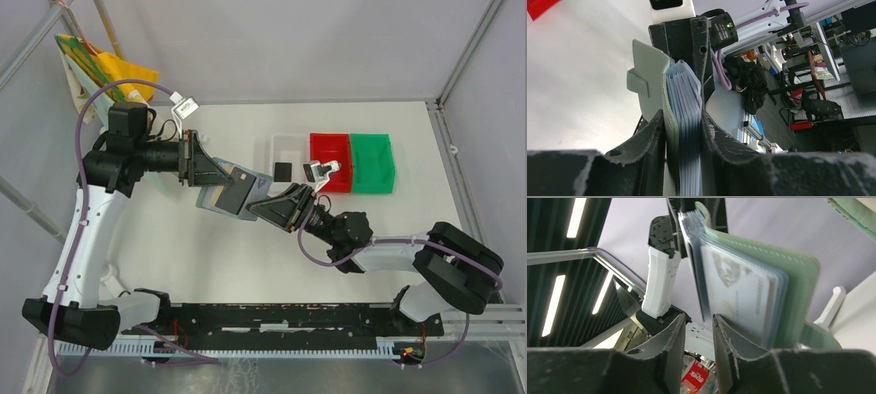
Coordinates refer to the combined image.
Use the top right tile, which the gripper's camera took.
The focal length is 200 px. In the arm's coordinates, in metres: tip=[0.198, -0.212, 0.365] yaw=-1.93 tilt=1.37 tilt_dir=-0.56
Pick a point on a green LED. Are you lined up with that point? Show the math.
Green LED: at (727, 25)
Where the gripper would land if lowered straight down: (559, 148)
Offset right in the image ~ 0.133 m
Offset up in the image ~ 0.179 m
Image right, in the arm's axes = (cos(yaw), sin(yaw)) = (cos(-1.93), sin(-1.93)) = (-0.352, -0.936)
Image up, in the arm's axes = (-sin(yaw), cos(yaw)) = (0.936, -0.352)
Move = offset right * image right + offset up * image up = 0.133 * (-0.352, -0.936) + 0.179 * (0.936, -0.352) = (0.121, -0.187) m
Target = tip + move = (0.198, -0.212) + (0.121, -0.187) = (0.319, -0.399) m
Distance to move = sqrt(0.121**2 + (-0.187)**2) = 0.223 m
Lined up (within 0.02 m)? 0.223 >= 0.02, so no
